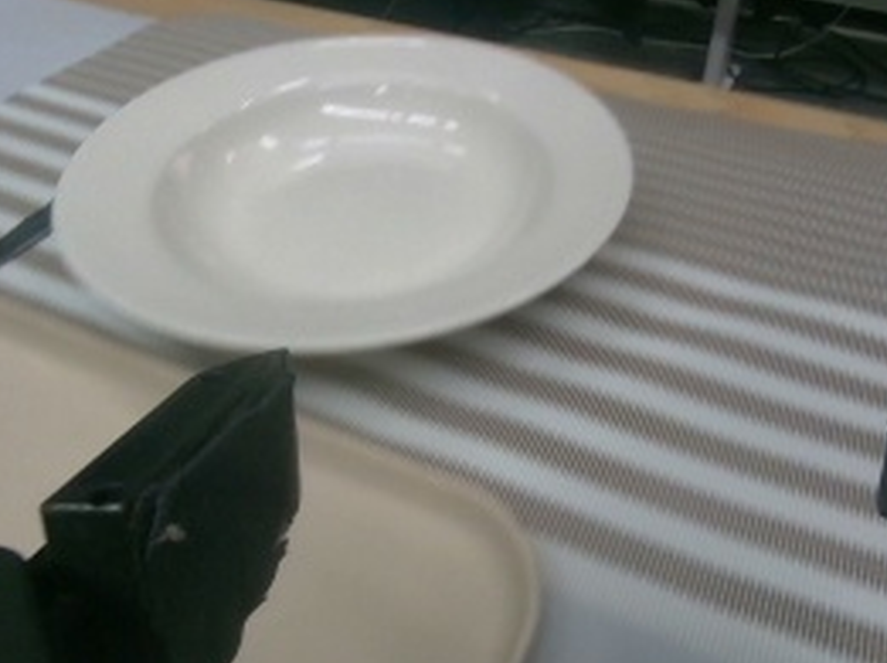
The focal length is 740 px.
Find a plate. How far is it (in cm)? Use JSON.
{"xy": [348, 192], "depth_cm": 31.2}
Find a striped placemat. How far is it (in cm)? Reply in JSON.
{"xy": [657, 409], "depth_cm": 24.1}
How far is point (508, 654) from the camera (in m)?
0.176
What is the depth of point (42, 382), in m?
0.242
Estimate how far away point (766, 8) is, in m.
1.961
